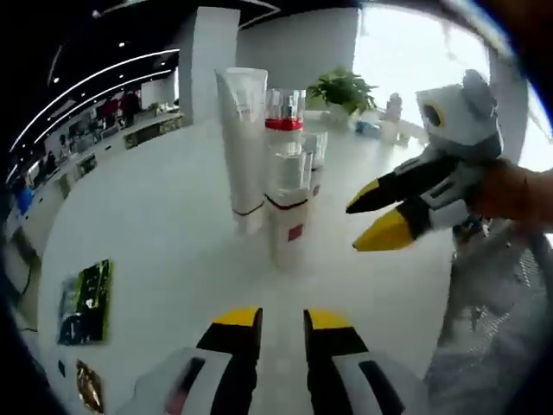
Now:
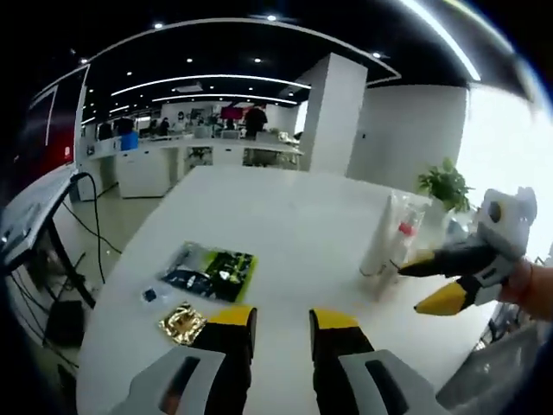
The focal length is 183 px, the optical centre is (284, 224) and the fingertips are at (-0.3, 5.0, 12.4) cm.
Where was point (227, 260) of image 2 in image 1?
[91, 281]
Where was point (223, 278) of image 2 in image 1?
[90, 309]
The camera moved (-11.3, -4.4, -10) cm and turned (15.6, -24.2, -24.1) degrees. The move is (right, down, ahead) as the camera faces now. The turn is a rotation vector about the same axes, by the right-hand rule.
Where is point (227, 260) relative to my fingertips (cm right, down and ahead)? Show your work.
In image 1: (91, 281)
Lens distortion: too large to triangulate
Estimated depth ≈ 32.6 cm
Right of the camera ≈ -10.6 cm
Down from the camera ≈ 6.8 cm
Offset = (right, down, depth) - fingertips = (-10.6, 6.8, 32.6) - (-0.3, 5.0, 12.4) = (-10.3, 1.8, 20.2) cm
Between the fingers? no
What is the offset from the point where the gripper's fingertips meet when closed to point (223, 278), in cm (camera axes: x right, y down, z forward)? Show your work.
In image 1: (90, 309)
Lens distortion: too large to triangulate
Estimated depth ≈ 28.6 cm
Right of the camera ≈ -10.3 cm
Down from the camera ≈ 9.2 cm
Offset = (right, down, depth) - fingertips = (-10.3, 9.2, 28.6) - (-0.3, 5.0, 12.4) = (-10.0, 4.2, 16.2) cm
Between the fingers? no
